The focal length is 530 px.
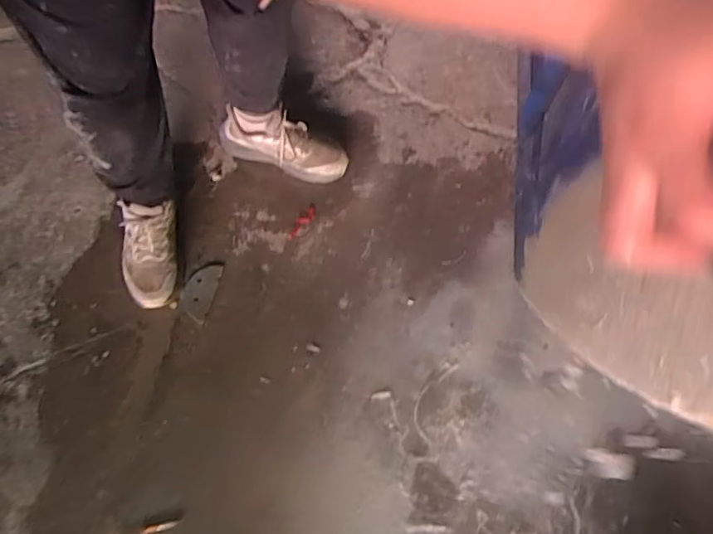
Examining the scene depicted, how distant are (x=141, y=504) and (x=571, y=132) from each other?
2.831ft

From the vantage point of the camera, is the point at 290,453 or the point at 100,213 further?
the point at 100,213

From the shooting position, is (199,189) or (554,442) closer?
(554,442)

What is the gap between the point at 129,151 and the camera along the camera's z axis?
0.889 meters

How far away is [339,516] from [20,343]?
644mm

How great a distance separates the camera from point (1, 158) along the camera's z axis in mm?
1136

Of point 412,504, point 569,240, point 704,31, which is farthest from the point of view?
point 412,504

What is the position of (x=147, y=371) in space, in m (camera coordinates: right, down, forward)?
(-0.387, 0.194, 0.989)

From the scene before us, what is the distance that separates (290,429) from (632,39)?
0.863 metres

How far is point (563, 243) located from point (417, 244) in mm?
645

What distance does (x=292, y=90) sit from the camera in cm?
123.4

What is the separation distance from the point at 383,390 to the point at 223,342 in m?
0.320

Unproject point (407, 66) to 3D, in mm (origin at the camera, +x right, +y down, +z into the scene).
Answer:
(129, -500, 1334)

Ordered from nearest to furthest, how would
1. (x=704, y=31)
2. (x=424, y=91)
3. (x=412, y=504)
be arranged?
1. (x=704, y=31)
2. (x=412, y=504)
3. (x=424, y=91)

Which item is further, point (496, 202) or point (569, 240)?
point (496, 202)

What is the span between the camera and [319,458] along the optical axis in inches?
37.64

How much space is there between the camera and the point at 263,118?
109.0 cm

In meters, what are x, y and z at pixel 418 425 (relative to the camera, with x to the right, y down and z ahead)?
(0.114, 0.291, 0.978)

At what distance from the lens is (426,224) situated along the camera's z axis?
3.780 ft

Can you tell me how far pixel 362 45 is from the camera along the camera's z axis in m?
1.367

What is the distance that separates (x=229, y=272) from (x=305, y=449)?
37.7cm

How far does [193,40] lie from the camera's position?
1382mm

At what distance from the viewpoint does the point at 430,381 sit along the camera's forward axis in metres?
1.016
